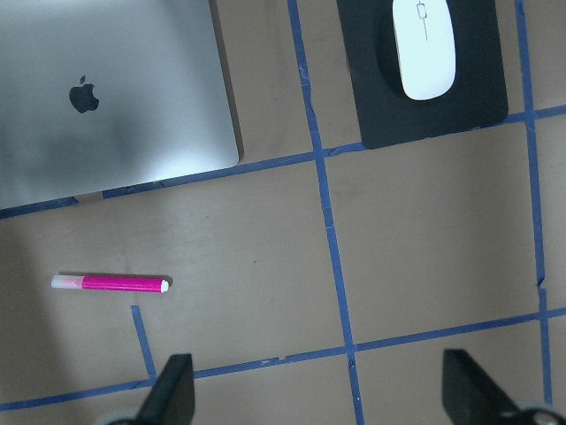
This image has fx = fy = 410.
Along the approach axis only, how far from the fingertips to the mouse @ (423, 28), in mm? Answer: 280 mm
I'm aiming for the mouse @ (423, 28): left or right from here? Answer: right
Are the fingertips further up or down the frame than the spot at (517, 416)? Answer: up
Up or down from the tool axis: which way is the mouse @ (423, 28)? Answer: up
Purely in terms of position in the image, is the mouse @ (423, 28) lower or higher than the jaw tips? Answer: higher
